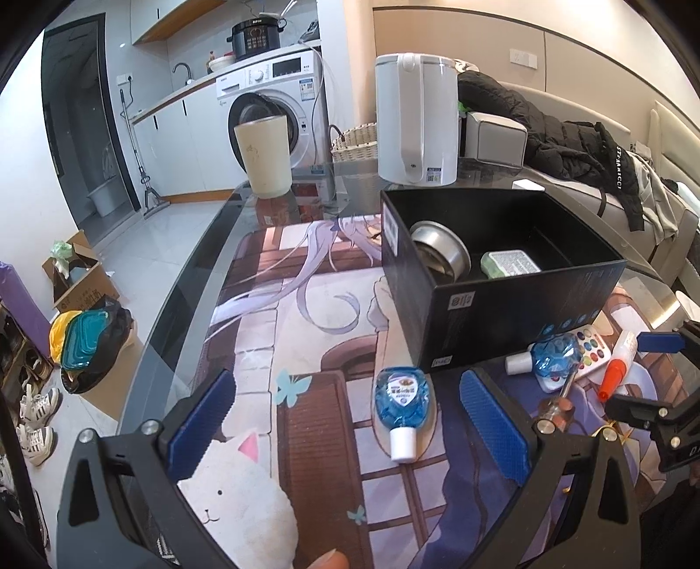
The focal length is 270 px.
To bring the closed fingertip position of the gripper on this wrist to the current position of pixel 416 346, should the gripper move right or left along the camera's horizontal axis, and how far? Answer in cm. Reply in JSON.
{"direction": "right", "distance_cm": 4.0}

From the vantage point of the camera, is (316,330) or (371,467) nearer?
(371,467)

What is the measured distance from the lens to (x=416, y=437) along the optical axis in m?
0.129

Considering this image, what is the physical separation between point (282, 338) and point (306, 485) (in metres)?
0.106

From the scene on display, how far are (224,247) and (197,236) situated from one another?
4.192ft

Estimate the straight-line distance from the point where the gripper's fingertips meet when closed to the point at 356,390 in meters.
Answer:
0.036

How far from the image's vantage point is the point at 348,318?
20.0 centimetres

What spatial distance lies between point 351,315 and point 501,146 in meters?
0.876

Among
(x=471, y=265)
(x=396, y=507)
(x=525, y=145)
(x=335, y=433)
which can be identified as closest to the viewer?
(x=396, y=507)

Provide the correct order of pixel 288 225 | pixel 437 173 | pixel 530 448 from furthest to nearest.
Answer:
1. pixel 437 173
2. pixel 288 225
3. pixel 530 448

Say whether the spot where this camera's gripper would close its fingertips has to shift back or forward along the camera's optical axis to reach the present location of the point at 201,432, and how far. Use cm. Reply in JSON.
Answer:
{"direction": "back", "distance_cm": 5.9}

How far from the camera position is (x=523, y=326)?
0.139 metres

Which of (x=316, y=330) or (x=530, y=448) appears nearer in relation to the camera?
(x=530, y=448)

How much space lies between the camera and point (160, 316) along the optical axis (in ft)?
0.719

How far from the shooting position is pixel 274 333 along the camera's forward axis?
193 millimetres

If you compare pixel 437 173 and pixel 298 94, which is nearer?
pixel 437 173

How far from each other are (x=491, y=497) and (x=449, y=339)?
9.4 centimetres

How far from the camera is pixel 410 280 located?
0.480 ft

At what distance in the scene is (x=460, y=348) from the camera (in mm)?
143

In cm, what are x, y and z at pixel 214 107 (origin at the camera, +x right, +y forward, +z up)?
(-77.9, 115.0, 106.5)

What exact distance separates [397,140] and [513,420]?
0.396m

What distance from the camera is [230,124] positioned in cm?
110.3

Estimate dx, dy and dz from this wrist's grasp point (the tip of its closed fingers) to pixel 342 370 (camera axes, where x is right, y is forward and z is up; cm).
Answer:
(-0.3, 3.6, -1.6)

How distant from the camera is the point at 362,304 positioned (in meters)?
0.210

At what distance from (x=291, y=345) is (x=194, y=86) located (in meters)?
1.794

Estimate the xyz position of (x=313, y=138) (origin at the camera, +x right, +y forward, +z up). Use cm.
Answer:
(-16.6, 110.9, 71.2)

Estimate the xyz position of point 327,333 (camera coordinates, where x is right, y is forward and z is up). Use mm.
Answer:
(-15, 190, -30)
